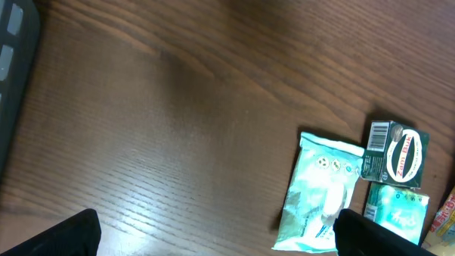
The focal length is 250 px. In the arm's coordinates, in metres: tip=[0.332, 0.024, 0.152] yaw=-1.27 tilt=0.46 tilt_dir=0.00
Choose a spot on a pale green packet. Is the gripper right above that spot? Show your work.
Pale green packet: at (329, 162)
Where the gripper would land: (191, 166)
Offset right in the picture ≈ 0.136 m
Offset up in the picture ≈ 0.007 m
Picture right, in the arm's axes = (cos(yaw), sin(yaw)) = (cos(-1.27), sin(-1.27)) = (0.296, -0.955)
Picture up, in the arm's axes = (-sin(yaw), cos(yaw)) = (0.955, 0.296)
Move = offset right × picture right + offset up × picture up = 0.136 × (0.296, -0.955) + 0.007 × (0.955, 0.296) = (0.047, -0.128) m
New position = tip + move = (0.332, 0.024) + (0.047, -0.128) = (0.379, -0.104) m
Length of the move = √(0.047² + (-0.128)²) = 0.136 m
Lined up (within 0.02 m)? 0.136 ≥ 0.02, so no
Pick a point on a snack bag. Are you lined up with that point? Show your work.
Snack bag: at (397, 207)
Where the gripper would land: (191, 166)
Offset right in the picture ≈ 0.213 m
Offset up in the picture ≈ -0.040 m
Picture right, in the arm's axes = (cos(yaw), sin(yaw)) = (cos(-1.27), sin(-1.27)) = (0.296, -0.955)
Picture up, in the arm's axes = (-sin(yaw), cos(yaw)) = (0.955, 0.296)
Move = offset right × picture right + offset up × picture up = 0.213 × (0.296, -0.955) + (-0.040) × (0.955, 0.296) = (0.025, -0.215) m
New position = tip + move = (0.332, 0.024) + (0.025, -0.215) = (0.357, -0.191) m
Length of the move = √(0.025² + (-0.215)²) = 0.216 m
Lined up (within 0.02 m)? 0.216 ≥ 0.02, so no
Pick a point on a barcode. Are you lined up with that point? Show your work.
Barcode: at (380, 127)
Where the gripper would land: (191, 166)
Offset right in the picture ≈ 0.197 m
Offset up in the picture ≈ 0.042 m
Picture right, in the arm's axes = (cos(yaw), sin(yaw)) = (cos(-1.27), sin(-1.27)) = (0.296, -0.955)
Picture up, in the arm's axes = (-sin(yaw), cos(yaw)) = (0.955, 0.296)
Move = offset right × picture right + offset up × picture up = 0.197 × (0.296, -0.955) + 0.042 × (0.955, 0.296) = (0.098, -0.176) m
New position = tip + move = (0.332, 0.024) + (0.098, -0.176) = (0.430, -0.152) m
Length of the move = √(0.098² + (-0.176)²) = 0.201 m
Lined up (within 0.02 m)? 0.201 ≥ 0.02, so no
